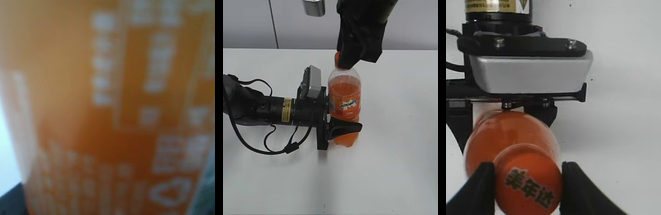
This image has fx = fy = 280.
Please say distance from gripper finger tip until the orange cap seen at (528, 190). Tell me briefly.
approx 0.6 inches
